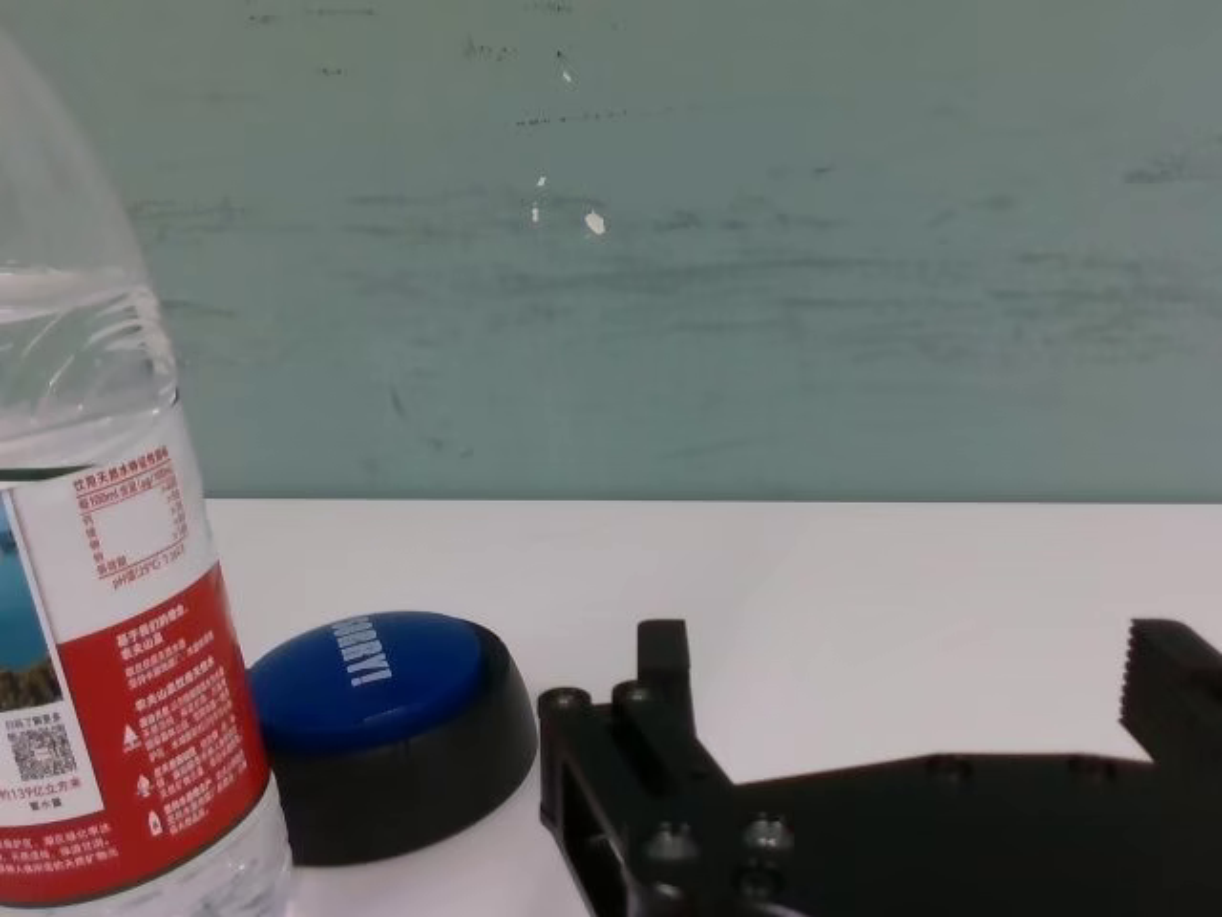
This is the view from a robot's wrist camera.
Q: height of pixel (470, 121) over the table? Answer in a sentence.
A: It's 6.6 inches up.
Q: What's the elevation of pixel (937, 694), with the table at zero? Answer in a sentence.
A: It's 0.0 inches up.
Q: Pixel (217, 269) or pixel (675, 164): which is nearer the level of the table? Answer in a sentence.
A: It's pixel (217, 269).
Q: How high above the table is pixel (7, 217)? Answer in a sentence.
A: Its height is 6.7 inches.
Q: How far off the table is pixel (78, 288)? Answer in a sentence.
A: It's 6.1 inches up.
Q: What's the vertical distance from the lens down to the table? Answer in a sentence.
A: The camera is at 7.3 inches.
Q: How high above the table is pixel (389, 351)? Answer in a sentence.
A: Its height is 2.8 inches.
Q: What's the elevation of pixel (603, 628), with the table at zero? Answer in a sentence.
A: Its height is 0.0 inches.
